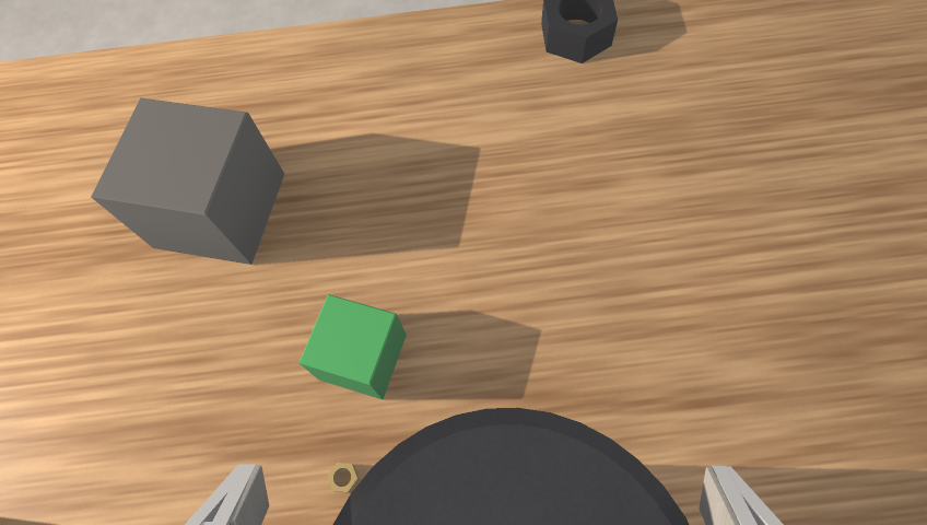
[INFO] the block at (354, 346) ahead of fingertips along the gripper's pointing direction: 9cm.
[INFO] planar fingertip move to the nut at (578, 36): Right 4cm, up 7cm.
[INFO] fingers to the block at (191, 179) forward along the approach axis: 12cm.
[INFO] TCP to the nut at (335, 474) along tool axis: 8cm.
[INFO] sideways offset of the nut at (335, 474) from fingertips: Left 5cm.
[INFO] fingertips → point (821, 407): 16cm.
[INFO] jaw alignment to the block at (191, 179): Left 11cm, up 3cm.
